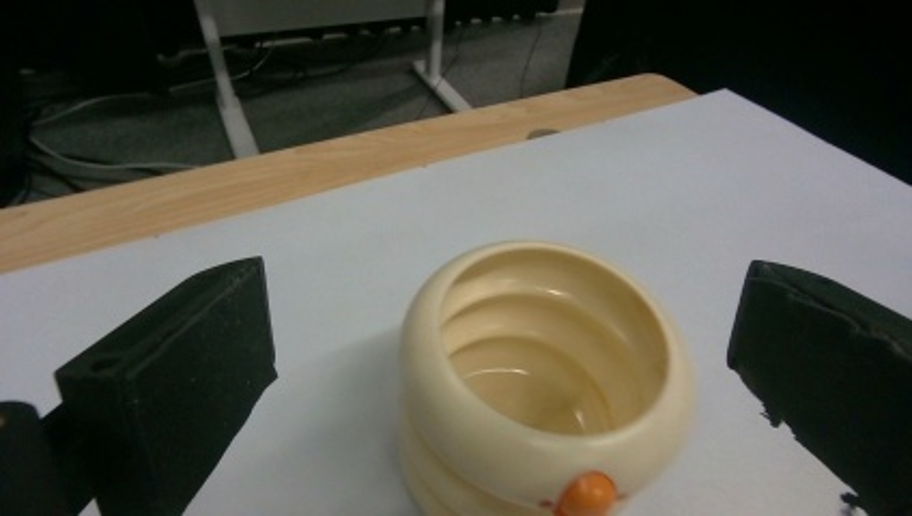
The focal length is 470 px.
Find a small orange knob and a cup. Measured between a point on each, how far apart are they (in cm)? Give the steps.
Small orange knob: at (590, 493), depth: about 12.7 cm
Cup: at (545, 413), depth: about 23.6 cm
Difference across the image: about 1.6 cm
Depth difference = 23.6 - 12.7 = 10.9 cm
Total distance = sqrt(difference across the image^2 + depth difference^2) = sqrt(1.6^2 + 10.9^2) = 11.0 cm
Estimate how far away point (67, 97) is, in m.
1.542
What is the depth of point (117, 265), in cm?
28.5
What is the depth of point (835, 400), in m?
0.067
